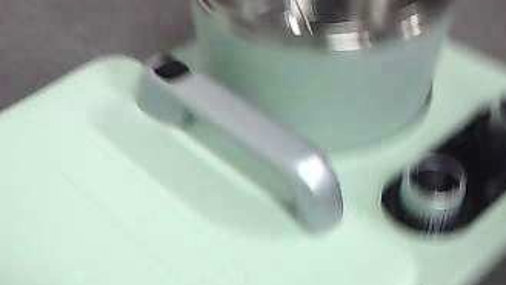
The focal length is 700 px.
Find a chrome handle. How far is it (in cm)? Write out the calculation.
Position in the image: (176, 94)
Edges: (144, 66), (342, 210)
Span in the image = sqrt((342 - 144)**2 + (210 - 66)**2) = 245 px
Real span ~ 13.5 cm
Depth = focal length * real span / span in the image = 700 * 13.5 / 245 = 38.6 cm
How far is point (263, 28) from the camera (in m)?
0.37
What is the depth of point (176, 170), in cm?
38.0
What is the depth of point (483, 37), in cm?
58.0
